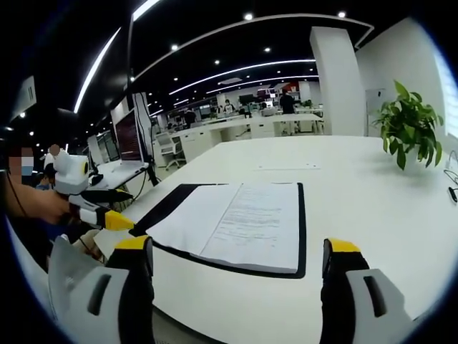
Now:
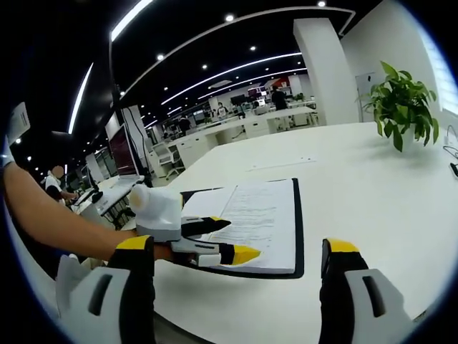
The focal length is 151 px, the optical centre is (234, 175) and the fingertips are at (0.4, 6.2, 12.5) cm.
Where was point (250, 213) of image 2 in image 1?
[255, 211]
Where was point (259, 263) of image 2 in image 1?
[262, 261]
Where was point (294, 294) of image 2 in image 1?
[296, 294]
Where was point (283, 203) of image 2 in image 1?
[288, 205]
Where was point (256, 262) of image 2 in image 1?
[259, 260]
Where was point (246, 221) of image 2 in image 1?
[251, 219]
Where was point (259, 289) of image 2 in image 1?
[261, 286]
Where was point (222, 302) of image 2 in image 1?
[222, 298]
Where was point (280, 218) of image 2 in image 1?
[285, 219]
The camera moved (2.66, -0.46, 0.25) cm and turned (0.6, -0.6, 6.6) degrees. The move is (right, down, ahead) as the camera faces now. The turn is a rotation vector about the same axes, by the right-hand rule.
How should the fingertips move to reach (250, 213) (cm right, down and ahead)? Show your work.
Same point in image 1: (255, 211)
Lens distortion: small
Without the rotation = (255, 211) rotated by (-0.6, 0.6, -6.6) degrees = (261, 210)
Disparity in x = 261 − 250 = 11 px
Pixels from centre = 261 − 234 = 27 px
Depth = (focal length × move right − pixels from centre × move ahead) ÷ disparity = (151 × 2.66 − 27 × 0.25) ÷ 11 = (401.66 − 6.75) ÷ 11 = 394.91 ÷ 11 = 35.9 cm
Right of the camera = (x − centre x) × depth ÷ focal length = (250 − 234) × 35.9 ÷ 151 = 3.8 cm
Down from the camera = (y − centre y) × depth ÷ focal length = (213 − 175) × 35.9 ÷ 151 = 9.0 cm
From the fingertips = (right, down, depth) − fingertips = (3.8, 9.0, 35.9) − (0.4, 6.2, 12.5) = (3.4, 2.8, 23.4) cm
Would closing now pinch that exact spot? no
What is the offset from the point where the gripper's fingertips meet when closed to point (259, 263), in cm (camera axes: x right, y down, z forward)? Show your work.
Same point in image 1: (262, 261)
Lens distortion: too large to triangulate
Depth ≈ 22.3 cm
Right of the camera ≈ 4.1 cm
Down from the camera ≈ 14.8 cm
From the fingertips = (right, down, depth) − fingertips = (4.1, 14.8, 22.3) − (0.4, 6.2, 12.5) = (3.7, 8.6, 9.8) cm
Would closing now pinch that exact spot? no
